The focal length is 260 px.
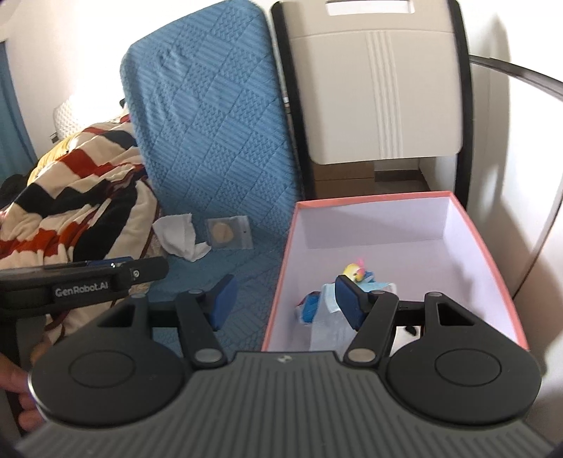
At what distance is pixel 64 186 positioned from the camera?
22.34 inches

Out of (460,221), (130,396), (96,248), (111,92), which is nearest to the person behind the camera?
(130,396)

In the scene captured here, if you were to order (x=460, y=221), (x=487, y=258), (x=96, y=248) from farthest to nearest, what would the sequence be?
1. (x=96, y=248)
2. (x=460, y=221)
3. (x=487, y=258)

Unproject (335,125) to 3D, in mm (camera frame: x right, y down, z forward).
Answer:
(86, -158, 438)

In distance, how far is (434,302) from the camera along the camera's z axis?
0.077 metres

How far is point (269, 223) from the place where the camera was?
57.6cm

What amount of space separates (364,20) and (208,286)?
23.18 inches

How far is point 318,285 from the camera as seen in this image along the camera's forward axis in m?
0.480

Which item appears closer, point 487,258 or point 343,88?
point 487,258

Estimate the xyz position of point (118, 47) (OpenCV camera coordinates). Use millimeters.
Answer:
(-1068, -1062, 1137)

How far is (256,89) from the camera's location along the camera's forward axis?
1.381 ft

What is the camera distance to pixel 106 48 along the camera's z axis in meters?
1.141

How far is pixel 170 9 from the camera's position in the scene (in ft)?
3.310

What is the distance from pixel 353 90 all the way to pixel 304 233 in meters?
0.290

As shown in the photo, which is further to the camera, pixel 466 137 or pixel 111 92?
pixel 111 92

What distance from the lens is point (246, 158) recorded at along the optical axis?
0.502 m

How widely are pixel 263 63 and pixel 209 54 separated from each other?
0.367ft

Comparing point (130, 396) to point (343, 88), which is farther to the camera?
point (343, 88)

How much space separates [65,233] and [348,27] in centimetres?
69.4

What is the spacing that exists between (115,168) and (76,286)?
0.665 m

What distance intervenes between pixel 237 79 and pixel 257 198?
0.248m

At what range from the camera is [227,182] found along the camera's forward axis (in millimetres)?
544

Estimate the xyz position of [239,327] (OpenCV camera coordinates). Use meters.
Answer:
(-0.083, 0.197, 0.429)
